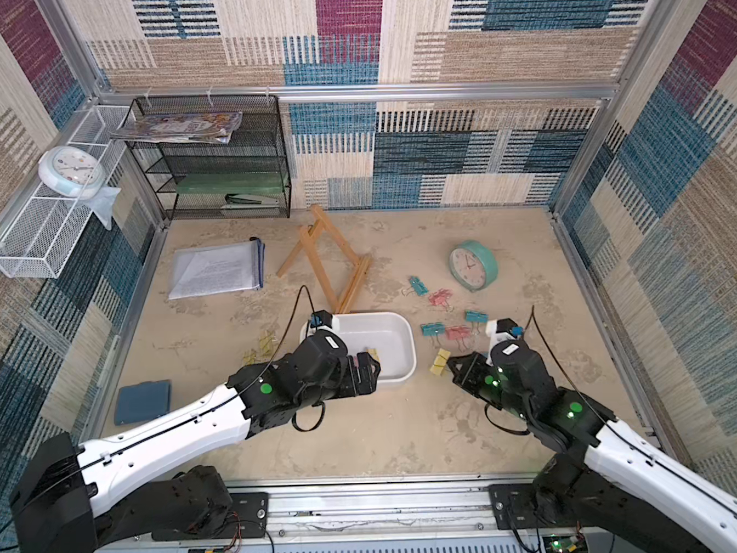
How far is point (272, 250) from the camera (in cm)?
113.5
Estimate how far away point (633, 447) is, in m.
0.517
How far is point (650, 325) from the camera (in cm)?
90.8
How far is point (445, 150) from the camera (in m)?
1.114
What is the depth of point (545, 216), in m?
1.214
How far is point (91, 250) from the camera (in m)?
0.934
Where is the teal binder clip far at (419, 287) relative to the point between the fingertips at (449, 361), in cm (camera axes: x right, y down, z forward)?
-1.7, -12.4, 23.5
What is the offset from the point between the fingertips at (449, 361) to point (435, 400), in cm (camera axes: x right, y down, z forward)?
-1.1, 10.2, 7.3
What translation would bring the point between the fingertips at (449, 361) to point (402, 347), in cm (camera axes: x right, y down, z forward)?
-7.3, 0.4, 13.5
